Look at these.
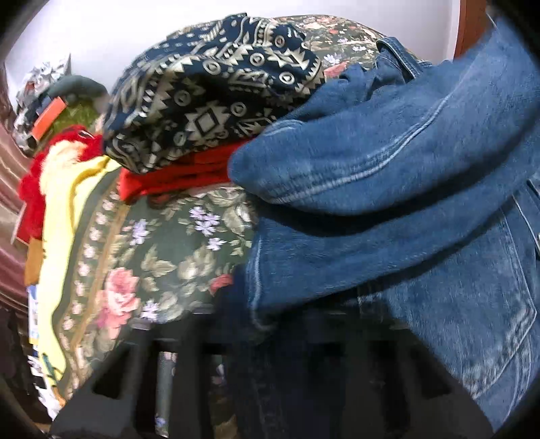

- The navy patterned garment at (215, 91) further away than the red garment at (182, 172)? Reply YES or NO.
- NO
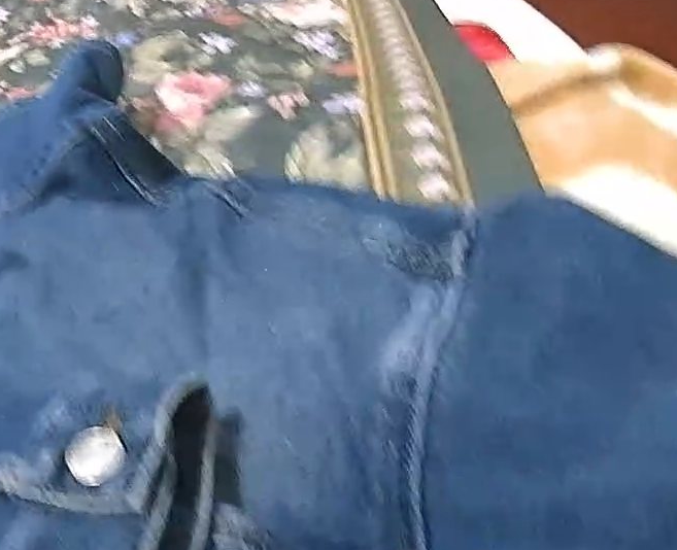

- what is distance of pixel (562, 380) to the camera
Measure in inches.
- 6.3 in
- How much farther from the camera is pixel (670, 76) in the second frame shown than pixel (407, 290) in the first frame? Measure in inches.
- 7.4 in
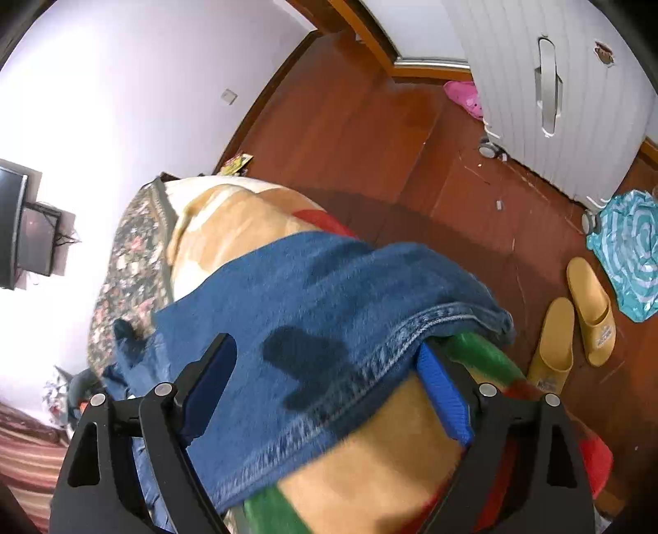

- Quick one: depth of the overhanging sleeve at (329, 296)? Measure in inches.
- 5.0 in
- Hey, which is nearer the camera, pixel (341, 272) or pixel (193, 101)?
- Pixel (341, 272)
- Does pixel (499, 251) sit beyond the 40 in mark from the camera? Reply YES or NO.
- NO
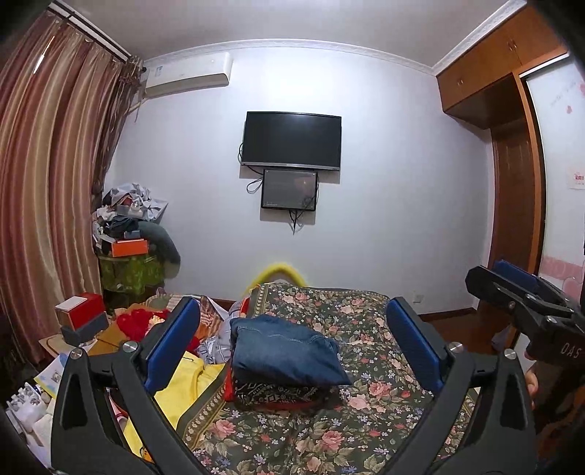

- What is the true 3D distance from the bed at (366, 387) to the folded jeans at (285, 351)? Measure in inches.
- 9.7 in
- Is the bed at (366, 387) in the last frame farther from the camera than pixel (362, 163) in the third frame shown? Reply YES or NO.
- NO
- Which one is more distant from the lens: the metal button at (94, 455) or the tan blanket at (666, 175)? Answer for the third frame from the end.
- The tan blanket
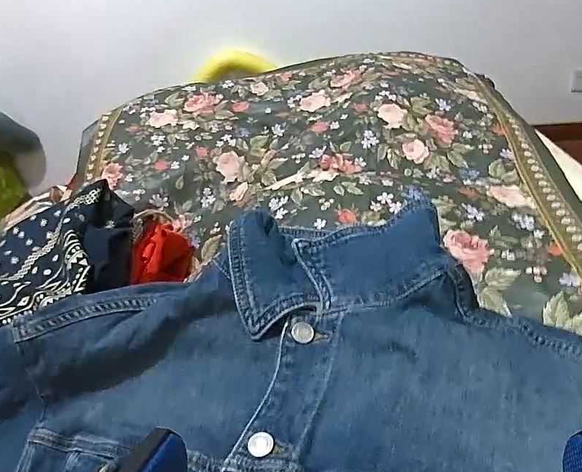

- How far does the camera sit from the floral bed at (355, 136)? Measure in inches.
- 22.3 in
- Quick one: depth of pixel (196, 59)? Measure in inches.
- 56.3 in
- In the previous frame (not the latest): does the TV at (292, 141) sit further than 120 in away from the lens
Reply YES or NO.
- NO
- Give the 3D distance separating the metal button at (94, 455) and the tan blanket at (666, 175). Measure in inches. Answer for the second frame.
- 8.5 in
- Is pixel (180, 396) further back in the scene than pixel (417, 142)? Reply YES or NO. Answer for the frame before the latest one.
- NO
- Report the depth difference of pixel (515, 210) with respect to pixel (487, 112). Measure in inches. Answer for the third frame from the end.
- 4.2 in
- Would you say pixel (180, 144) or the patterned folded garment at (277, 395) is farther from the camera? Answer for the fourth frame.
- Pixel (180, 144)
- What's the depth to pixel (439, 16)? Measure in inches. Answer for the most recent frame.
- 51.2 in
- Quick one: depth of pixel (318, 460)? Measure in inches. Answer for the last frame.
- 8.9 in
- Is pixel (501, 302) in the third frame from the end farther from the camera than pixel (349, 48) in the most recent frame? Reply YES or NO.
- NO
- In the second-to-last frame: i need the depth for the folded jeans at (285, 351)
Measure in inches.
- 16.8 in
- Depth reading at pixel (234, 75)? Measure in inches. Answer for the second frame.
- 13.7 in
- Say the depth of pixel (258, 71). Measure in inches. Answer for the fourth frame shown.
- 59.4 in
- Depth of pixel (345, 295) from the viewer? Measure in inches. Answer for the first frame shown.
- 3.8 in
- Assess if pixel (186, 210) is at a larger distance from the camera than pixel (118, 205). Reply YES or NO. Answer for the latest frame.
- YES
